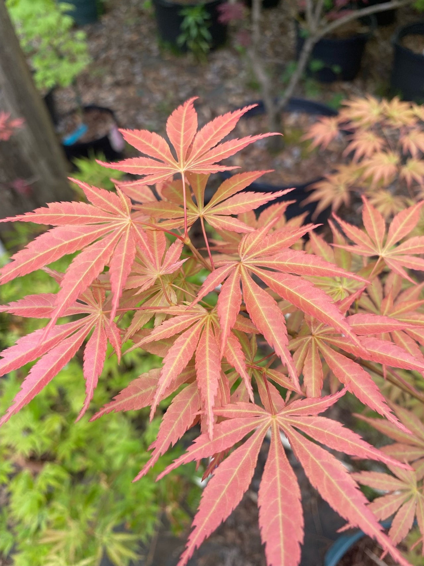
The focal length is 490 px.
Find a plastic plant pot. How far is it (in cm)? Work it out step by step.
Position in the image: (336, 55)
Edges: (297, 57), (364, 47)
Apparent size = sqrt((364 - 297)^2 + (57 - 47)^2) = 68 px
Actual size: about 23.8 cm
Distance from the camera = focal length * actual size / apparent size = 490 * 23.8 / 68 = 171.5 cm
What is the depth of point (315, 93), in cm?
174.3
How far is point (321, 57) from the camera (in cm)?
172.5
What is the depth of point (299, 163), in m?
1.43
